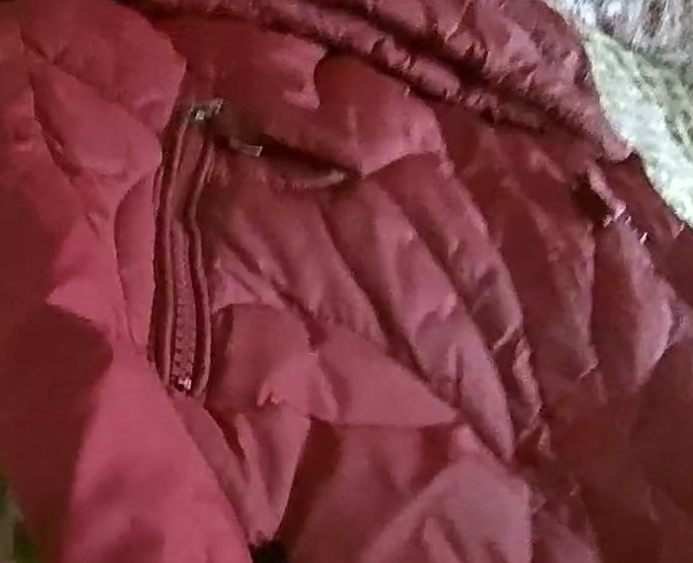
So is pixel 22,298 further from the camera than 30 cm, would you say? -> No.
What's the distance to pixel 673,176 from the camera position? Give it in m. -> Around 0.663 m.
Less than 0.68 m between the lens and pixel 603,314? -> Yes.
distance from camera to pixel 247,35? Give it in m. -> Around 0.270 m.
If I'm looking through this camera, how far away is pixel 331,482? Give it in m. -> Around 0.152 m.
